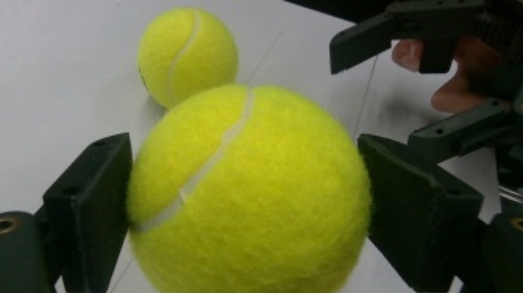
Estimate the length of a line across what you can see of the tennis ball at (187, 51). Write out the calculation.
Actual span ≈ 6.0 cm
Endpoints: (141, 71), (230, 33)
Span in pixels = √((230 - 141)² + (71 - 33)²) = 97 px
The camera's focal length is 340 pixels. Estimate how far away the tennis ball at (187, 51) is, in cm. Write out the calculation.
Distance from the camera = focal length × actual span / span in pixels = 340 × 6.0 / 97 = 21.0 cm
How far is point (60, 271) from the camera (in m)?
0.079
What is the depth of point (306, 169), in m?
0.078
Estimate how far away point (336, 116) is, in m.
0.268
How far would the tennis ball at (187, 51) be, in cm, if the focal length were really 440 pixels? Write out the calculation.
Distance from the camera = focal length × actual span / span in pixels = 440 × 6.0 / 97 = 27.2 cm
